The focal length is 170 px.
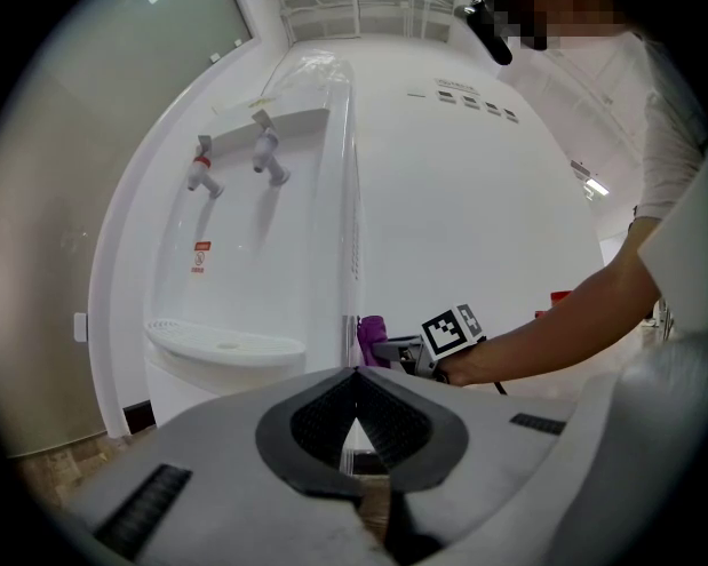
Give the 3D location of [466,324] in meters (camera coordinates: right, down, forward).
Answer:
(0.159, 0.059, 0.216)

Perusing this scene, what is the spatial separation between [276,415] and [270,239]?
17.9cm

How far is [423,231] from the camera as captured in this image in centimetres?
44.3

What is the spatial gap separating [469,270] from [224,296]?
527 millimetres

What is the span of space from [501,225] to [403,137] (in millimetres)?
454

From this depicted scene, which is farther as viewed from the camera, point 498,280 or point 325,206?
point 498,280

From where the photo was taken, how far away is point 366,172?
0.482 m

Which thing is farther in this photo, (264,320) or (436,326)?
(436,326)

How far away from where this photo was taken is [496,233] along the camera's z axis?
1.398ft

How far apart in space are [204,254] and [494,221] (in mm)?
705

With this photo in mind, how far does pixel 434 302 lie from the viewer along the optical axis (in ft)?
1.349

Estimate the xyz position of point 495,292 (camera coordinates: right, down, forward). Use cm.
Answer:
(39.4, 2.7, 40.0)

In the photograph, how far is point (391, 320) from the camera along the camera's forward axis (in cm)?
41.8

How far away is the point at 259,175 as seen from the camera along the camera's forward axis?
20.2 cm

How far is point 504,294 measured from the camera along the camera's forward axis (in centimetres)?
39.7

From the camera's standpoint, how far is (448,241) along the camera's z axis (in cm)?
43.3

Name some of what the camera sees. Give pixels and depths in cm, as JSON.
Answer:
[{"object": "round drip tray", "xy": [222, 345], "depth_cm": 12.2}]

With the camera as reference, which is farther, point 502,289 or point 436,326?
point 502,289
